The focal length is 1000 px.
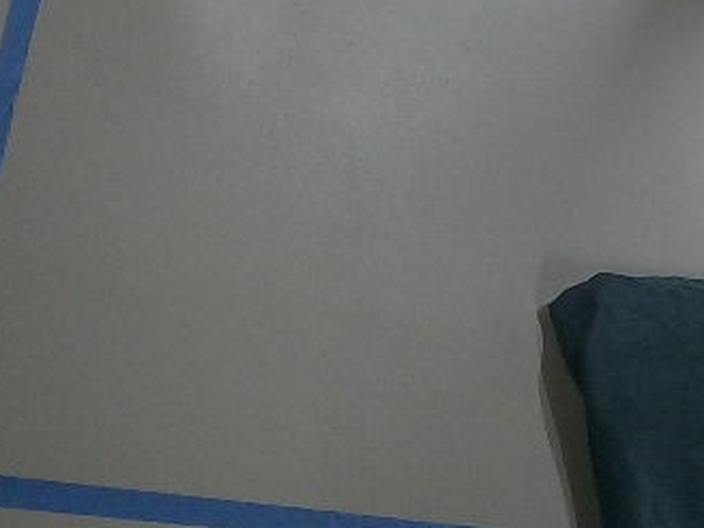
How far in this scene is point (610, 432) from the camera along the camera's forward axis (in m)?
0.427

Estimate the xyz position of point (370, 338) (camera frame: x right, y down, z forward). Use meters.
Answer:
(0.008, 0.030, 0.410)

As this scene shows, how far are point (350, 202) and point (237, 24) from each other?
0.091 m

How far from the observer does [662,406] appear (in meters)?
0.439

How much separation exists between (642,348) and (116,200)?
23.5 cm

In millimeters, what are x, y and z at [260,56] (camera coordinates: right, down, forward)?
(-39, -89, 435)

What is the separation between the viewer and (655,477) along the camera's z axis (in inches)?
16.84

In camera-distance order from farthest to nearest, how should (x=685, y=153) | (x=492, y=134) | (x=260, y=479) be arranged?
(x=685, y=153) → (x=492, y=134) → (x=260, y=479)

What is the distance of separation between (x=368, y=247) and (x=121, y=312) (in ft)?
0.353

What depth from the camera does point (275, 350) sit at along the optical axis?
390 millimetres

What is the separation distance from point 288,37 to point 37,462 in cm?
20.9

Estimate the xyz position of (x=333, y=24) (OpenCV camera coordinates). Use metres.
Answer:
(-0.008, -0.110, 0.458)

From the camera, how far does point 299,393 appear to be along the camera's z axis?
0.388 meters

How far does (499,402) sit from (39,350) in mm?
186

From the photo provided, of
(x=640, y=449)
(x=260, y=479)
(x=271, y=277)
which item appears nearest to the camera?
(x=260, y=479)

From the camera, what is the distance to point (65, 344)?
0.358 metres

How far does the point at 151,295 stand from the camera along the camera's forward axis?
0.377m

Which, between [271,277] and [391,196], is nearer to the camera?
[271,277]

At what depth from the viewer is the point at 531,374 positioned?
439 millimetres

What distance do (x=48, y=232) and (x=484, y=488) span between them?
0.196 meters

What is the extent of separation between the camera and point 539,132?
1.613ft

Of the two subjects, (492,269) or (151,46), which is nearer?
(151,46)

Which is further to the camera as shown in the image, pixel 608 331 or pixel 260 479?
pixel 608 331
